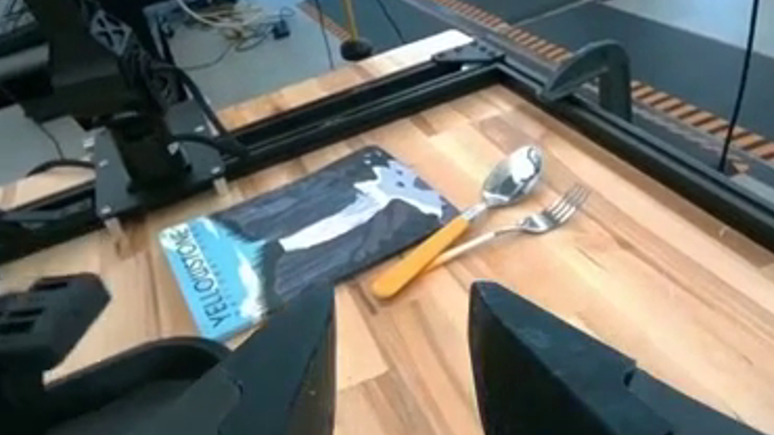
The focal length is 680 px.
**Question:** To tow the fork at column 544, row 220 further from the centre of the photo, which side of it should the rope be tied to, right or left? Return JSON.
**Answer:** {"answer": "right"}

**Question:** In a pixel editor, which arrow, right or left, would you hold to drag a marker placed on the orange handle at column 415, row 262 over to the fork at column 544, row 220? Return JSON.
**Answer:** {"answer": "right"}

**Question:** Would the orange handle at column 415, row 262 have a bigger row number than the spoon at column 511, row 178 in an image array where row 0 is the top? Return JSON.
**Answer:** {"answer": "yes"}

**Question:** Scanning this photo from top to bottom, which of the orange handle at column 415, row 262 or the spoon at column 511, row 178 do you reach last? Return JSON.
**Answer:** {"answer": "the orange handle"}

